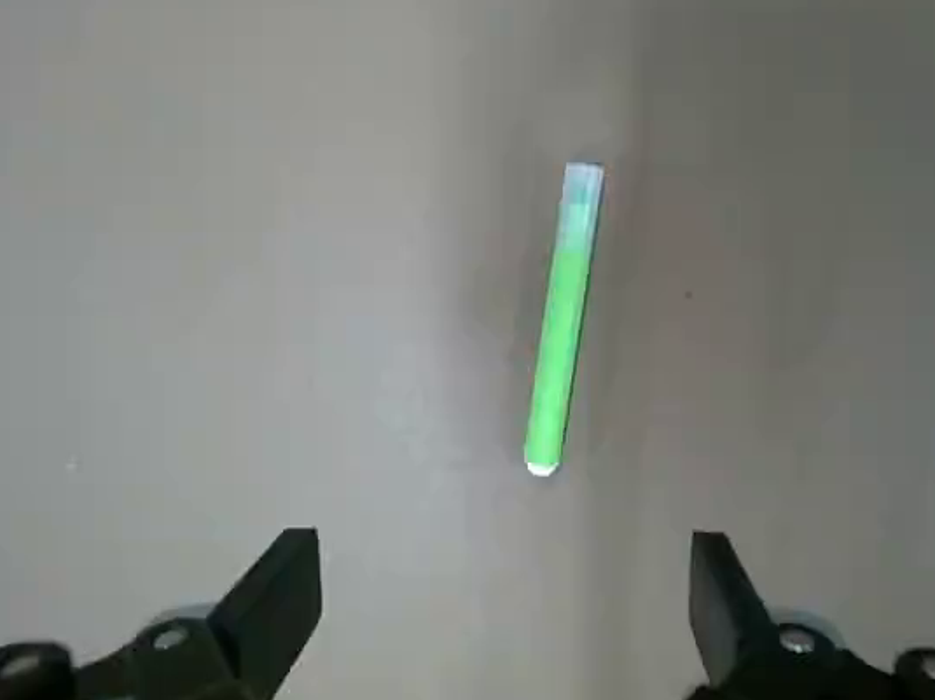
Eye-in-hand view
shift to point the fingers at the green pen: right by 0.013 meters, up by 0.036 meters
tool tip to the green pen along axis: 0.129 meters
